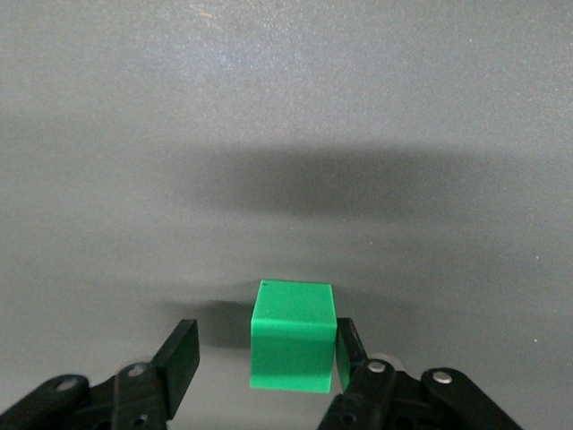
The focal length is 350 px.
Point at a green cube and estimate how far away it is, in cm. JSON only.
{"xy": [293, 336], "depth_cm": 13.9}
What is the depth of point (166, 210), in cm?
15.8
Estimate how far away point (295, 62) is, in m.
0.14
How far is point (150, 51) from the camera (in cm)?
13.8
